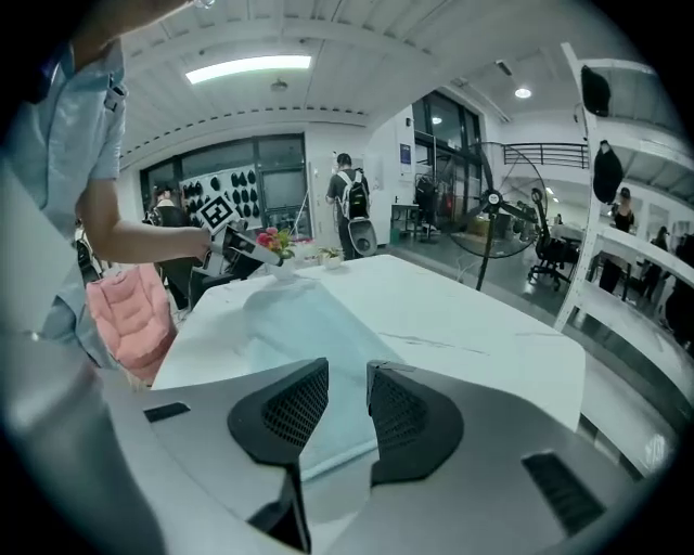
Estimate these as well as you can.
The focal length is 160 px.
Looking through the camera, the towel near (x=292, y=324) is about 29.1cm away.
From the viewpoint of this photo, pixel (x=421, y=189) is 329.6cm away.
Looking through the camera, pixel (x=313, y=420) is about 8.2cm away.
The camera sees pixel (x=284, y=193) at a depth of 283.7cm.
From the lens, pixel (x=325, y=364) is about 10.0cm away.
